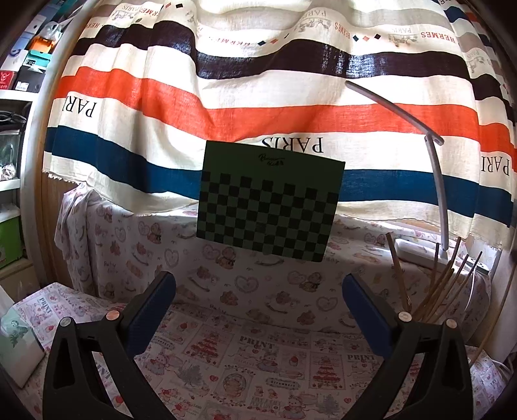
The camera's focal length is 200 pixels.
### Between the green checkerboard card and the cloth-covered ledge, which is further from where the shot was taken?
The cloth-covered ledge.

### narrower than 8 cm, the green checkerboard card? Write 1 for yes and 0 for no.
0

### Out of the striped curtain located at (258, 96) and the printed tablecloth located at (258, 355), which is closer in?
The printed tablecloth.

